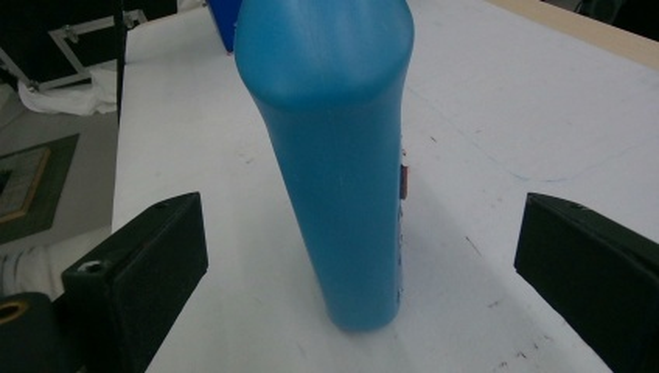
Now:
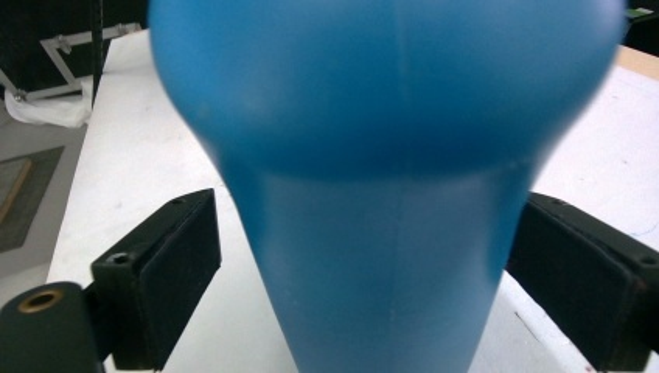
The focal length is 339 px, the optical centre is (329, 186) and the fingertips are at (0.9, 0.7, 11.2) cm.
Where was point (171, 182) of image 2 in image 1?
[197, 154]
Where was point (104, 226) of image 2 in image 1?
[150, 189]
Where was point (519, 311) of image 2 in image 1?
[469, 236]
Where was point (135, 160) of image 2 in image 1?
[166, 138]
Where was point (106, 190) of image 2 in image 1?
[146, 162]
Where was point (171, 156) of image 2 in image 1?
[195, 133]
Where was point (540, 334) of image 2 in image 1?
[482, 251]
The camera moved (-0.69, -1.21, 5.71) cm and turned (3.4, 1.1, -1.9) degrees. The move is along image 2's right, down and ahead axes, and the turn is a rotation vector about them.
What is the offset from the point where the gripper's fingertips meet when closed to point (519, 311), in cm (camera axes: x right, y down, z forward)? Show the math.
Match in image 1: (469, 236)
Lens distortion: small
Without the rotation = (469, 236) rotated by (-3.4, -1.1, 1.9) degrees = (461, 261)
Disparity in x = 461 − 519 = -58 px
Pixels from centre = 461 − 329 = 132 px
Depth = (focal length × move right − pixels from centre × move ahead) / disparity = (339 × (-0.69) − 132 × 5.71) / (-58) = (-233.91 − 753.72) / (-58) = -987.63 / (-58) = 17.0 cm
Right of the camera ≈ 9.7 cm
Down from the camera ≈ 6.4 cm
Offset = (right, down, depth) − fingertips = (9.7, 6.4, 17.0) − (0.9, 0.7, 11.2) = (8.8, 5.7, 5.8) cm
Would the fingertips close on that exact spot? no
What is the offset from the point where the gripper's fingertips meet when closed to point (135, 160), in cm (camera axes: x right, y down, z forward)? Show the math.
Match in image 1: (166, 138)
Lens distortion: small
Without the rotation = (166, 138) rotated by (-3.4, -1.1, 1.9) degrees = (160, 153)
Disparity in x = 160 − 135 = 25 px
Pixels from centre = 160 − 329 = -169 px
Depth = (focal length × move right − pixels from centre × move ahead) / disparity = (339 × (-0.69) − (-169) × 5.71) / 25 = (-233.91 − (-964.99)) / 25 = 731.08 / 25 = 29.2 cm
Right of the camera = (x − centre x) × depth / focal length = (135 − 329) × 29.2 / 339 = -16.7 cm
Down from the camera = (y − centre y) × depth / focal length = (160 − 186) × 29.2 / 339 = -2.2 cm
Offset = (right, down, depth) − fingertips = (-16.7, -2.2, 29.2) − (0.9, 0.7, 11.2) = (-17.6, -2.9, 18.0) cm
Would the fingertips close on that exact spot? no
